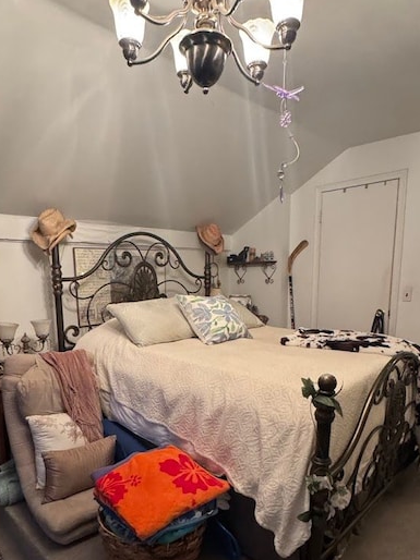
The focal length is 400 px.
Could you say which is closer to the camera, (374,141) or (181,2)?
(181,2)

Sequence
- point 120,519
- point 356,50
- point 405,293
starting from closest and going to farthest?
point 120,519, point 356,50, point 405,293

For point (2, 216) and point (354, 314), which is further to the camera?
point (354, 314)

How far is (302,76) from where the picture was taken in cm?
276

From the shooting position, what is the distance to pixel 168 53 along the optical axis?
94.6 inches

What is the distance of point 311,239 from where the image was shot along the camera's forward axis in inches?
156

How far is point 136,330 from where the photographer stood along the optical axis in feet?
8.00

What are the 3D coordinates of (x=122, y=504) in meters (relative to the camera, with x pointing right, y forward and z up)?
(-0.32, 1.31, -0.82)

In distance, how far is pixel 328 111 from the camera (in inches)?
126

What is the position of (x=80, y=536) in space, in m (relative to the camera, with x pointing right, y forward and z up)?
(-0.59, 1.63, -1.17)

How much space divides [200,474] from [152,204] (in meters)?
2.36

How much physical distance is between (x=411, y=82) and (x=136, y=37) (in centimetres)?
205

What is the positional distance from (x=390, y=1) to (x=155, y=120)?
1360 millimetres

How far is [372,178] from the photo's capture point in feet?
11.8

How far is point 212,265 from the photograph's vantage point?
13.4 feet

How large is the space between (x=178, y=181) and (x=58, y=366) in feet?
5.73

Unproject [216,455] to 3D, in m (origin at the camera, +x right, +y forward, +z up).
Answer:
(0.03, 1.60, -0.76)

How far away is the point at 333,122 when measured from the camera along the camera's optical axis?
11.0ft

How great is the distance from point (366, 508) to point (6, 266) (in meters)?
2.59

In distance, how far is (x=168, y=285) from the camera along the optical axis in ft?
12.2

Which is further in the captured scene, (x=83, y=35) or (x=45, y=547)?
(x=83, y=35)

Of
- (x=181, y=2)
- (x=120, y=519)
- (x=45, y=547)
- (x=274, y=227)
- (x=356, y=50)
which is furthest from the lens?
(x=274, y=227)

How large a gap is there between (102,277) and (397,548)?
2619 millimetres
